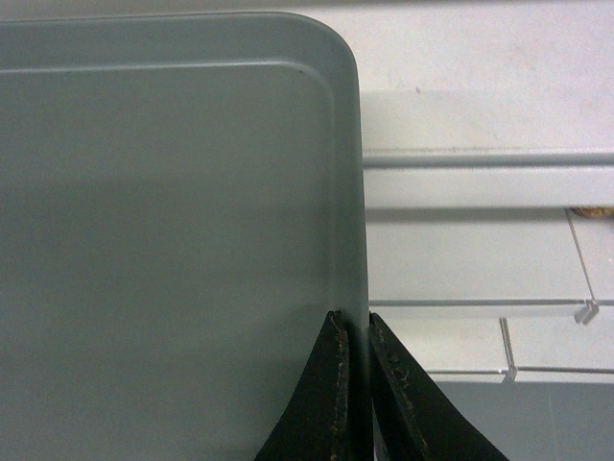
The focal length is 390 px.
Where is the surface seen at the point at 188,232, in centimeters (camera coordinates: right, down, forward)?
(-3.9, -0.1, 12.1)

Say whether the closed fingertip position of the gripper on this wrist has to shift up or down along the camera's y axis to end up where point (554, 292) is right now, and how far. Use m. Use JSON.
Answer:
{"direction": "down", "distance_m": 0.047}

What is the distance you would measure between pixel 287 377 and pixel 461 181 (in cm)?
17.0

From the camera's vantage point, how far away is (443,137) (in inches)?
8.85

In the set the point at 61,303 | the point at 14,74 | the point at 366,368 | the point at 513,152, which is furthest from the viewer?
the point at 513,152

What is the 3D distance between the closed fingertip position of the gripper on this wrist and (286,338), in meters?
0.02

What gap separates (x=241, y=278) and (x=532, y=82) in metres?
0.23

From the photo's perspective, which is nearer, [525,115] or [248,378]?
[248,378]

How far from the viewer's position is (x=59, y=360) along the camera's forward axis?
0.11 meters

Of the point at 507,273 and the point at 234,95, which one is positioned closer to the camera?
the point at 234,95

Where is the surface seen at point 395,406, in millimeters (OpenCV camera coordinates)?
(15, 30, 68)

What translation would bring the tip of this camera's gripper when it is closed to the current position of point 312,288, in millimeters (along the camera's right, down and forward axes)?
(-9, -8, 10)

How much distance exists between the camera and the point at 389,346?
83mm

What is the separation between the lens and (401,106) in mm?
239

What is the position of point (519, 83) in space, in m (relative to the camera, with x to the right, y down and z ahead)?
(0.131, -0.098, 0.244)

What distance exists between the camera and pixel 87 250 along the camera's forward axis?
120mm

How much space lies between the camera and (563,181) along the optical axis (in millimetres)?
222

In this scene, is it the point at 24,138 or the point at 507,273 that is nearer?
the point at 24,138

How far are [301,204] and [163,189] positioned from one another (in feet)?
0.15

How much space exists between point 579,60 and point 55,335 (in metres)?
0.32

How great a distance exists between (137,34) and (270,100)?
60 millimetres

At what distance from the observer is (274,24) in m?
0.14

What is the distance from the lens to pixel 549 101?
0.23m

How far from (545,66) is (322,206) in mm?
220

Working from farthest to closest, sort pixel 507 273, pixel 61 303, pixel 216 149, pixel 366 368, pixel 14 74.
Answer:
pixel 507 273 > pixel 14 74 > pixel 216 149 > pixel 61 303 > pixel 366 368

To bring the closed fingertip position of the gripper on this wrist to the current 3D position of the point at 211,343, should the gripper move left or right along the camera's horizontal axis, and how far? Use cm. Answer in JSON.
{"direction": "left", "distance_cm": 3.7}

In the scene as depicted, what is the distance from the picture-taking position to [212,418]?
0.10 m
